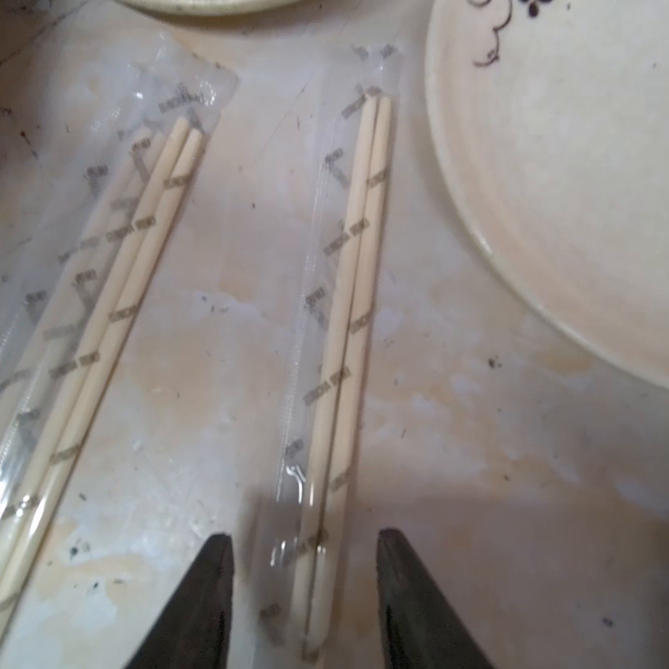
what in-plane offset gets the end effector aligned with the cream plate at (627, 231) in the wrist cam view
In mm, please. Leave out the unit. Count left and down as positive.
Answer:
-89, -62
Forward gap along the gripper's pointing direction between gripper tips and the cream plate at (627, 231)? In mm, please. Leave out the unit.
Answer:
50
